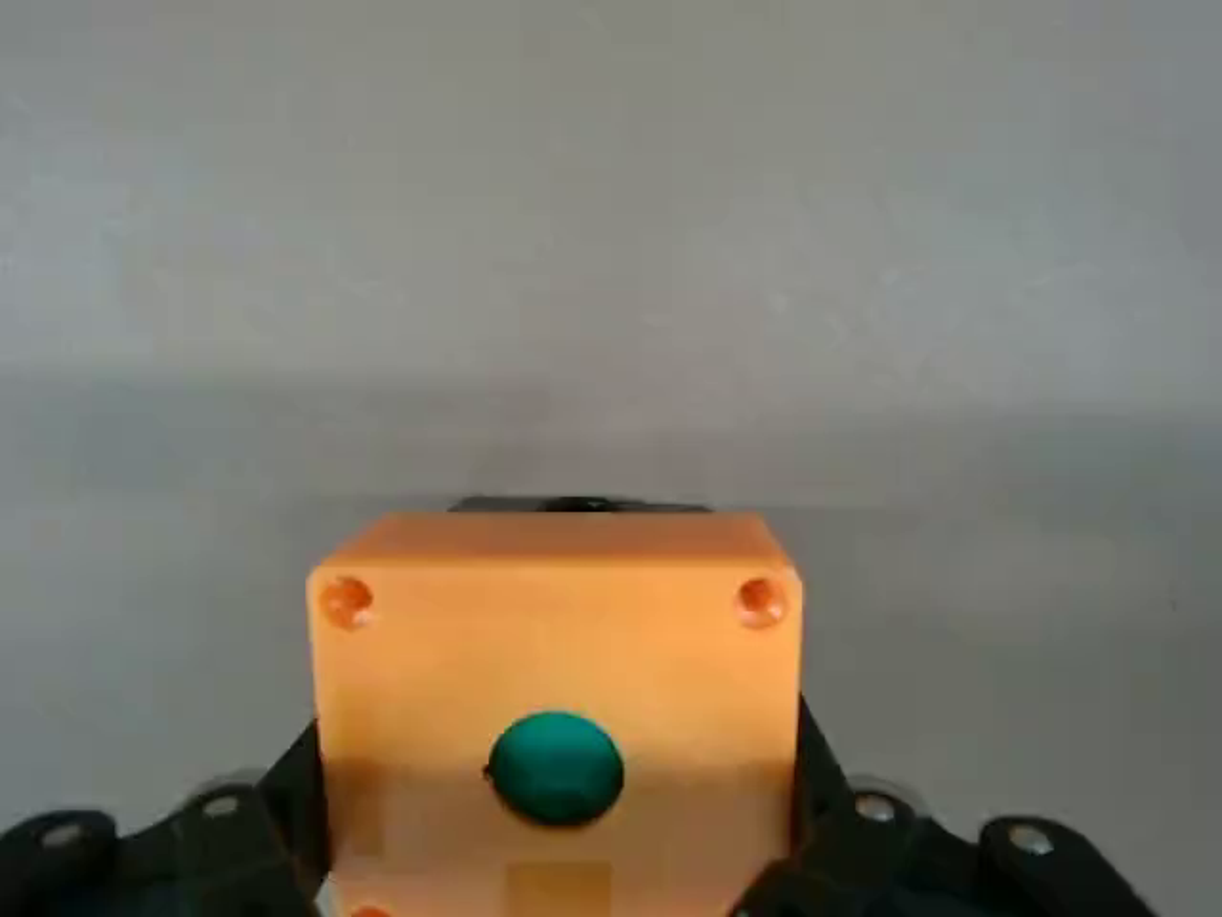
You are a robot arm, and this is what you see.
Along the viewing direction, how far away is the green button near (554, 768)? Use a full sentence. Seen from the camera, the green button near (554, 768) lies at a depth of 11.8 centimeters.
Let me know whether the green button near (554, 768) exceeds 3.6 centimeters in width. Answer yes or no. no
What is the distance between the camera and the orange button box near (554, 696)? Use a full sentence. The camera is separated from the orange button box near (554, 696) by 11.6 centimeters.
